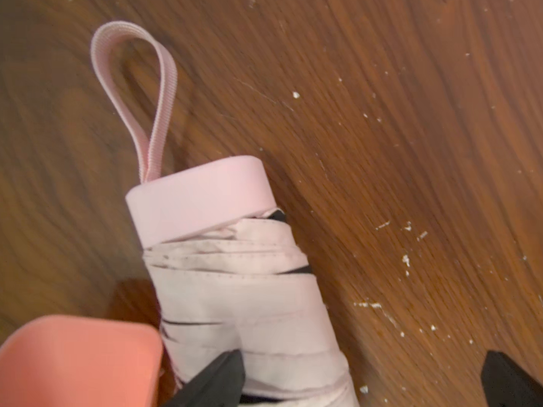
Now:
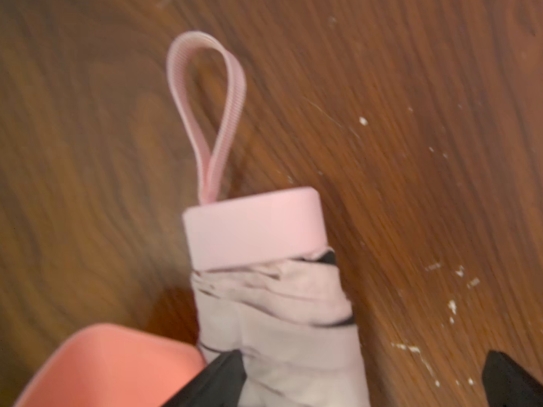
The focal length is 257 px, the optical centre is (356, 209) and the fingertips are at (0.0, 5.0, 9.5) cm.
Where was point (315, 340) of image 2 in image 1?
[277, 287]
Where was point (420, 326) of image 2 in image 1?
[378, 283]
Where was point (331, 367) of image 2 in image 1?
[296, 309]
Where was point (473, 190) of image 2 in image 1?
[409, 149]
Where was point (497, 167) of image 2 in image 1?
[429, 126]
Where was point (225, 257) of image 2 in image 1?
[176, 227]
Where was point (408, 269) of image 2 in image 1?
[359, 231]
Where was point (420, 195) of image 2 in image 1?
[360, 160]
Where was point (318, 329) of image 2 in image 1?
[279, 276]
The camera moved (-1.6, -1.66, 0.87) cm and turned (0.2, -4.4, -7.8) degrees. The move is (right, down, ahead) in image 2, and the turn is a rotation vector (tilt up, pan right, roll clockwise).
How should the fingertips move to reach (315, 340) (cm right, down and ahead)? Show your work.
Match in image 1: (277, 287)
Lens distortion: small
Without the rotation = (277, 287) rotated by (-0.2, 4.4, 7.8) degrees = (288, 276)
Parallax in y = 276 - 340 = -64 px
Pixels from centre = 276 - 209 = 67 px
Depth = (focal length * move down - pixels from centre * move ahead) / parallax = (257 * (-1.66) - 67 * 0.87) / (-64) = (-426.62 - 58.29) / (-64) = -484.91 / (-64) = 7.6 cm
Right of the camera: about -1.2 cm
Down from the camera: about 3.6 cm
Offset = (right, down, depth) - fingertips = (-1.2, 3.6, 7.6) - (0.0, 5.0, 9.5) = (-1.2, -1.4, -1.9) cm
Between the fingers? no
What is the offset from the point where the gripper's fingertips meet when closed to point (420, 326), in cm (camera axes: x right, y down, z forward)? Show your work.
Match in image 1: (378, 283)
Lens distortion: small
Without the rotation = (378, 283) rotated by (-0.2, 4.4, 7.8) degrees = (388, 288)
Parallax in y = 288 - 326 = -38 px
Pixels from centre = 288 - 209 = 79 px
Depth = (focal length * move down - pixels from centre * move ahead) / parallax = (257 * (-1.66) - 79 * 0.87) / (-38) = (-426.62 - 68.73) / (-38) = -495.35 / (-38) = 13.0 cm
Right of the camera: about 3.2 cm
Down from the camera: about 5.6 cm
Offset = (right, down, depth) - fingertips = (3.2, 5.6, 13.0) - (0.0, 5.0, 9.5) = (3.2, 0.6, 3.5) cm
Between the fingers? no
